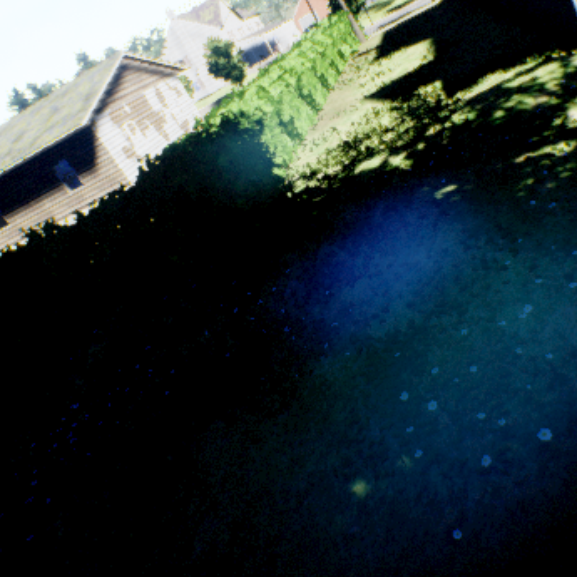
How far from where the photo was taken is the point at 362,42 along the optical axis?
119 feet

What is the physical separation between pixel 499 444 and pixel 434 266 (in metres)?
2.74

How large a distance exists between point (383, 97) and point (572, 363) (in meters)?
13.9

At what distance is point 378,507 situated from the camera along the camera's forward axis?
448 cm

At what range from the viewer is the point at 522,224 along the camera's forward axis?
6419 millimetres

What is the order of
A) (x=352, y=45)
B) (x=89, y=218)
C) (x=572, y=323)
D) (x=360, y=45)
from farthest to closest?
(x=360, y=45) → (x=352, y=45) → (x=89, y=218) → (x=572, y=323)

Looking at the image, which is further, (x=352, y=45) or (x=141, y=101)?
(x=352, y=45)

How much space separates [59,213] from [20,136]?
14.0 ft

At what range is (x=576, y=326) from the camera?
472 centimetres

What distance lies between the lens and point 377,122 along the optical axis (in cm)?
1427

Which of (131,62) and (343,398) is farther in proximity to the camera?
(131,62)

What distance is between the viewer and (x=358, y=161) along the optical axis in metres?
11.8

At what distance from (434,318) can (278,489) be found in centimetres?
232

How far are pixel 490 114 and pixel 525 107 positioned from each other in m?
0.71

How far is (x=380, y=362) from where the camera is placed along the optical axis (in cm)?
581

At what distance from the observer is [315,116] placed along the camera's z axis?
1930 cm

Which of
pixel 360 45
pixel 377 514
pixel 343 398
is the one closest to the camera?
pixel 377 514

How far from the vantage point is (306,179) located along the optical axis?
13154 mm

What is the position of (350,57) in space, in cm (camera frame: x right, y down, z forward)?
(390, -1434, 3115)

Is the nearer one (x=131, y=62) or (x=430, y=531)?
(x=430, y=531)

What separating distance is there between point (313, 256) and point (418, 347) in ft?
11.3

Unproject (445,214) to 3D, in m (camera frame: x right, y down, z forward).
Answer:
(2.32, -1.09, 7.63)

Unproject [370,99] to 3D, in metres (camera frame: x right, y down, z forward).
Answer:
(2.84, -6.47, 17.35)
